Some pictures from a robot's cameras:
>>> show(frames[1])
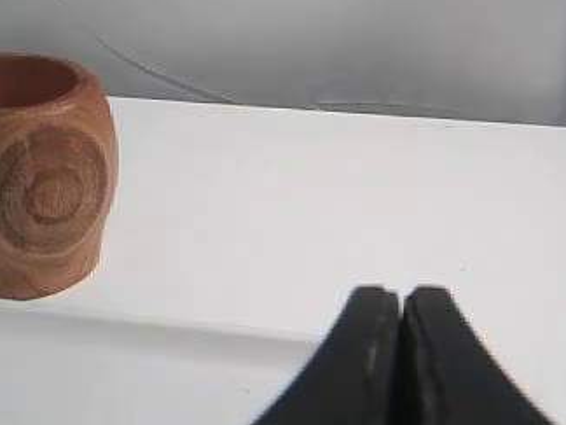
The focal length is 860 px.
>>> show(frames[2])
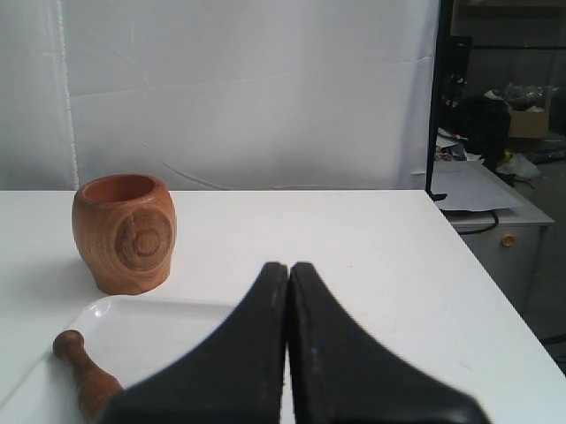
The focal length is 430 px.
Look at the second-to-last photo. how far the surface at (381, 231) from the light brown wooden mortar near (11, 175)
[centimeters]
23.1
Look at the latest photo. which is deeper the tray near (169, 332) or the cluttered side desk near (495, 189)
cluttered side desk
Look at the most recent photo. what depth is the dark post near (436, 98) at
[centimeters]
78.0
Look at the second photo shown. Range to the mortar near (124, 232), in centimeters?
43.0
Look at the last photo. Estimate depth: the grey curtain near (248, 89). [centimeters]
75.5
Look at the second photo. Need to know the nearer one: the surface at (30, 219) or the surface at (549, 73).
surface at (30, 219)
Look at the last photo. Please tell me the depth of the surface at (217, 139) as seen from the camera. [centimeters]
79.3
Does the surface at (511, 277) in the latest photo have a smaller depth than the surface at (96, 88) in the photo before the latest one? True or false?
false
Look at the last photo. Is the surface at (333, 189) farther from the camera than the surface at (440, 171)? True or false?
false
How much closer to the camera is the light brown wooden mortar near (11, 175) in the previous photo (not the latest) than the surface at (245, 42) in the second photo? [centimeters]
29.0
